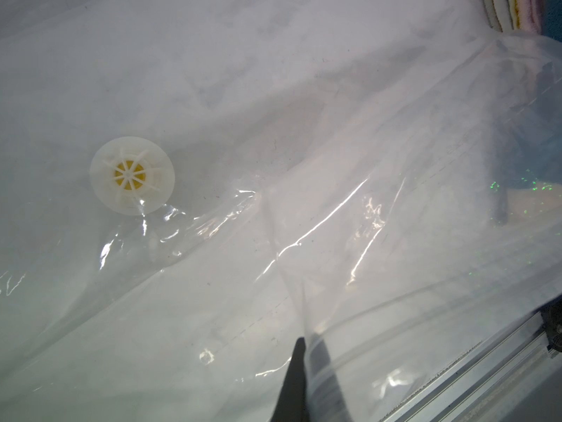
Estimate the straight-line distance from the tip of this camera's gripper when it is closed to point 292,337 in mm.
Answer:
139

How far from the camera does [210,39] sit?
0.191 m

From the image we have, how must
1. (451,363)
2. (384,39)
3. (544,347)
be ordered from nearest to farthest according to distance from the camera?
(384,39)
(451,363)
(544,347)

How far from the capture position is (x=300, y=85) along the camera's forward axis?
0.207m

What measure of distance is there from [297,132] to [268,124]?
26mm

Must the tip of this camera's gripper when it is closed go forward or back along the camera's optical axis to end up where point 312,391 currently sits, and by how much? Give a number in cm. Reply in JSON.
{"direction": "back", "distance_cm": 2.6}

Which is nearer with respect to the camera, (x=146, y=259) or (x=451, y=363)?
(x=146, y=259)

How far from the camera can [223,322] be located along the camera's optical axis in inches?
8.11

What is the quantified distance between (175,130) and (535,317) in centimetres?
48.3

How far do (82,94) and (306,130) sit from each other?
16.6 centimetres

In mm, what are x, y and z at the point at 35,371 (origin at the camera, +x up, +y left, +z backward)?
(-106, 173, -180)

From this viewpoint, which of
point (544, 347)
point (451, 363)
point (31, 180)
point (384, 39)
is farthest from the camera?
point (544, 347)

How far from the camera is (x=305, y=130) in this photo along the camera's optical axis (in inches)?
8.27

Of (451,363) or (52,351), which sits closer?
(52,351)

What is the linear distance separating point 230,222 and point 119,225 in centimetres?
8.0

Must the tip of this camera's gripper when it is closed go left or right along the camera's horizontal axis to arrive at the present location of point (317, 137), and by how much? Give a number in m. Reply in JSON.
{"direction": "right", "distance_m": 0.027}

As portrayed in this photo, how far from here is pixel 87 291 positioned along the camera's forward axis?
7.25 inches

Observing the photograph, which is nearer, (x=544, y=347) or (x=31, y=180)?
(x=31, y=180)

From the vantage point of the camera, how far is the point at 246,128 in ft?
0.657

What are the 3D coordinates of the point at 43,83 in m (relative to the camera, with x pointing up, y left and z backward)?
(0.081, 0.160, -0.172)

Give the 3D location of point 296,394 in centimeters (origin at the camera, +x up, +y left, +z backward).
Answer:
(-4.7, -0.5, -6.5)

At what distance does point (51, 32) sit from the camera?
0.171 metres

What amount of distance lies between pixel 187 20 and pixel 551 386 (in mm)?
601

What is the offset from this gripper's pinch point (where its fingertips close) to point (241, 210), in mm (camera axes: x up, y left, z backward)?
(51, 40, -108)

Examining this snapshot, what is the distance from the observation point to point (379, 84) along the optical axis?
8.76 inches

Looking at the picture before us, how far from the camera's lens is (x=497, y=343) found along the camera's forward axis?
0.284 metres

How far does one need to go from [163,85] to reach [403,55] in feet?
0.725
